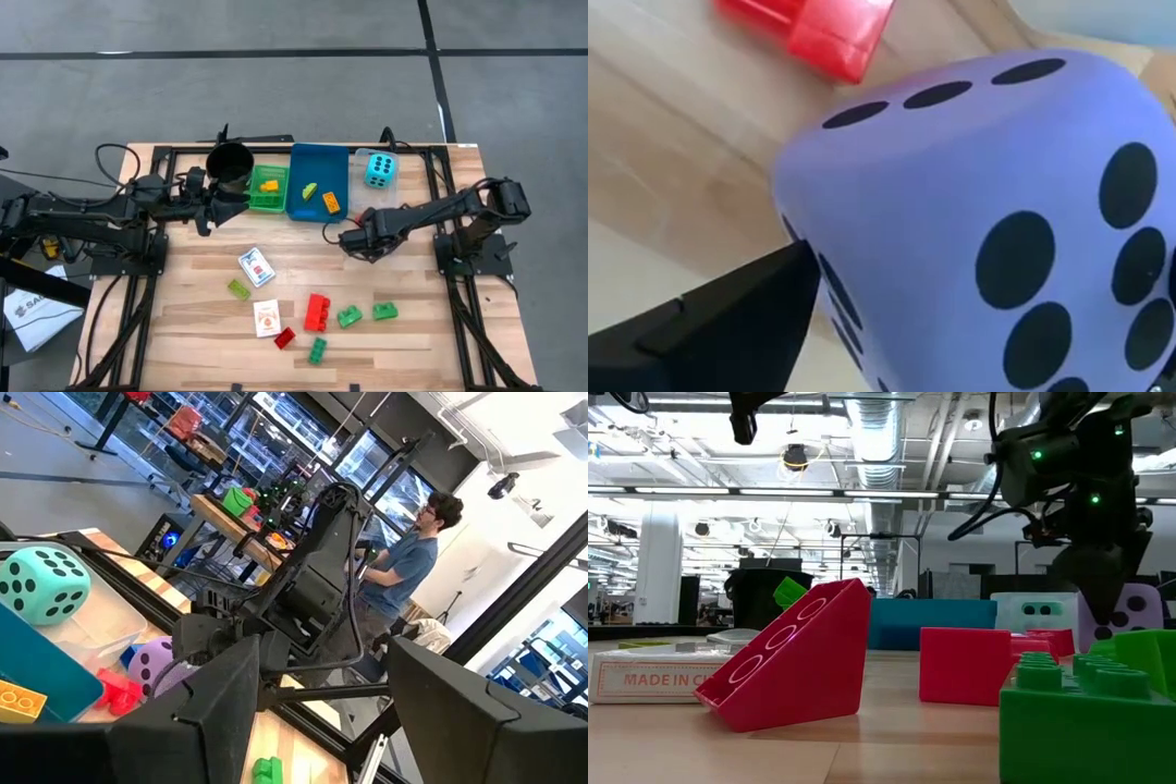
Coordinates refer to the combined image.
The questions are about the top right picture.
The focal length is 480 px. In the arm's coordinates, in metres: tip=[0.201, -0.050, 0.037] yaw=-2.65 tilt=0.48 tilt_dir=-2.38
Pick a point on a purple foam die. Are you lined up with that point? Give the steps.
Purple foam die: at (980, 237)
Spot straight below the gripper: (996, 260)
Gap right in the picture: about -0.018 m
Gap up in the picture: about 0.017 m
Picture right, in the arm's axes = (cos(yaw), sin(yaw)) = (cos(-2.65), sin(-2.65)) = (-0.882, -0.472)
Picture up, in the arm's axes = (-sin(yaw), cos(yaw)) = (0.472, -0.882)
Move = gap right * picture right + gap up * picture up = -0.018 * (-0.882, -0.472) + 0.017 * (0.472, -0.882) = (0.024, -0.006) m
Target = tip + move = (0.201, -0.050) + (0.024, -0.006) = (0.225, -0.056) m
Distance to move = sqrt(0.024^2 + (-0.006)^2) = 0.025 m
Lined up (within 0.02 m)? 0.025 >= 0.02, so no
